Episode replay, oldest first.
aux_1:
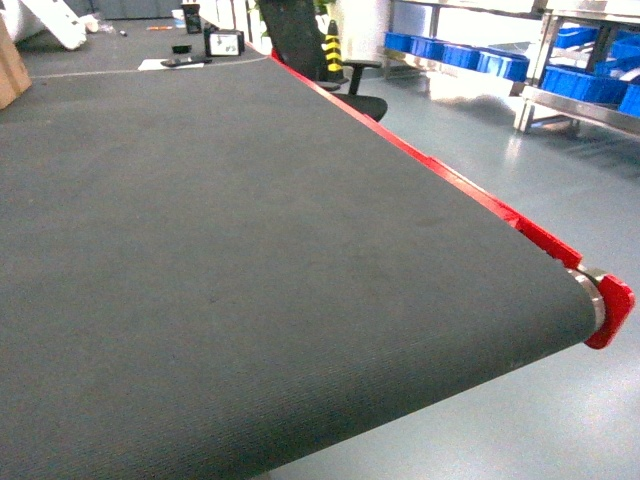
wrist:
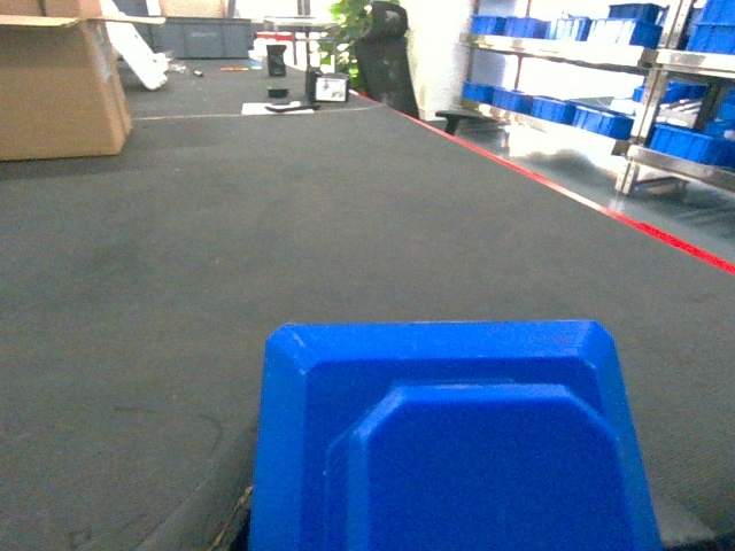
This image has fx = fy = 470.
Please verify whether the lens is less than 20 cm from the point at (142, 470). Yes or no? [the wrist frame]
no
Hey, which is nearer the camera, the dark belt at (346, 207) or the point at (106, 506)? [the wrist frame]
The point at (106, 506), I think.
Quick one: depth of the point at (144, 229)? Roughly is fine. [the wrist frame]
Looks like 67 cm.
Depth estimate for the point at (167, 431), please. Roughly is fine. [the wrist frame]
35 cm or so.
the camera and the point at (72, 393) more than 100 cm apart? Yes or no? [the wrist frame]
no
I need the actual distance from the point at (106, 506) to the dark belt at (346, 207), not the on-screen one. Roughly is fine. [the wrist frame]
56 cm
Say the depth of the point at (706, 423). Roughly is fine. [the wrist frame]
The depth is 38 cm.
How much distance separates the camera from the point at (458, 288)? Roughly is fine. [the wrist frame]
The depth is 55 cm.
